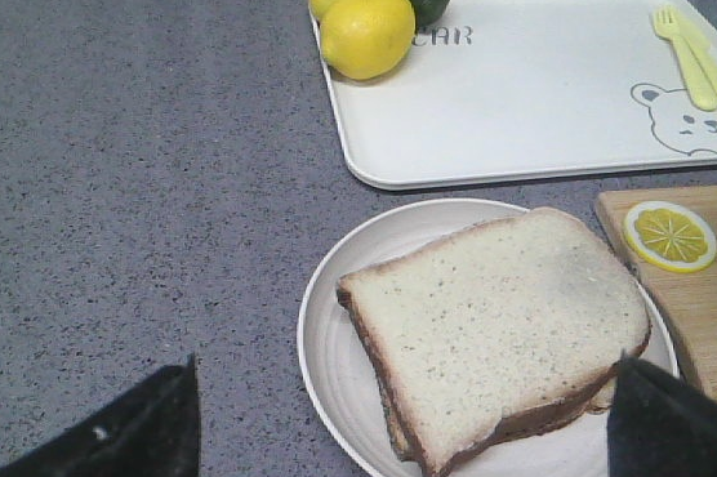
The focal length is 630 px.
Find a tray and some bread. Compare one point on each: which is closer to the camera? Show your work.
Tray: pixel (537, 80), depth ~ 53.5 cm
Bread: pixel (494, 329), depth ~ 30.5 cm
Depths: 30.5 < 53.5
Closer to the camera: bread
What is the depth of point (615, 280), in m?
0.327
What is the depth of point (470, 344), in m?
0.301
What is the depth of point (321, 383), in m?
0.316
